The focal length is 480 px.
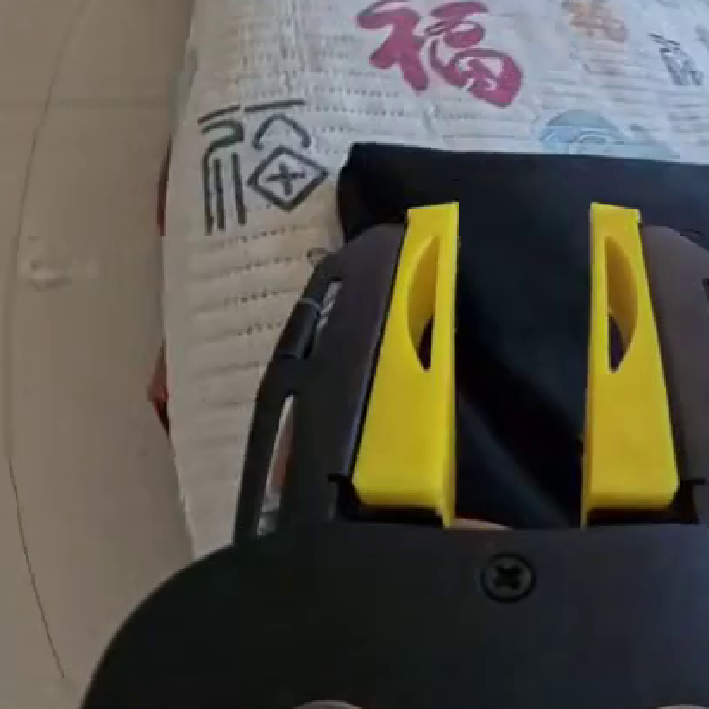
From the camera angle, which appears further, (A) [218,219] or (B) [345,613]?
(A) [218,219]

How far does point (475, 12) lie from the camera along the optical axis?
12.55 inches

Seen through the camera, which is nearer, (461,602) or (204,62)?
(461,602)

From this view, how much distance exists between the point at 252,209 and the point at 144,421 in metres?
0.533

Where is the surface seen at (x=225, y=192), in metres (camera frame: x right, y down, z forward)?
(-0.070, -0.079, 0.246)

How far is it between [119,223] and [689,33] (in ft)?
2.869

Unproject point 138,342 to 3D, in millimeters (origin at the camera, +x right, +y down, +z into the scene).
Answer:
(-315, -1, 708)

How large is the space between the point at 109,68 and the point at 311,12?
2.436 feet

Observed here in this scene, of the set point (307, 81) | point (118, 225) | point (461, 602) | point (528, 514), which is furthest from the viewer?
point (118, 225)

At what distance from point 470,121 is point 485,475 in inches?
8.60

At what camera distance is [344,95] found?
268mm

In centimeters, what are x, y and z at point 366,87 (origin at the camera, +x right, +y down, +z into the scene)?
(0.0, -16.3, 27.4)

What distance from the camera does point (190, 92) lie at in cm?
28.3

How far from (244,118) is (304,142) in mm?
42

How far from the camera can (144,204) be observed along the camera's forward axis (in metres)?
0.757

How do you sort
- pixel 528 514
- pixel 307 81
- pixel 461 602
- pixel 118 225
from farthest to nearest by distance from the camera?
1. pixel 118 225
2. pixel 307 81
3. pixel 528 514
4. pixel 461 602

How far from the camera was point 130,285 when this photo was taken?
723 mm

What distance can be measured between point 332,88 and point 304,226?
10.3 centimetres

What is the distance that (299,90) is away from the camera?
0.867ft

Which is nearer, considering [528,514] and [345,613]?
[345,613]

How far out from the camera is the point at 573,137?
0.983 feet

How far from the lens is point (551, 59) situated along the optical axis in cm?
31.9

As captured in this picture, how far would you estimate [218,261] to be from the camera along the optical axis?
23.5 cm
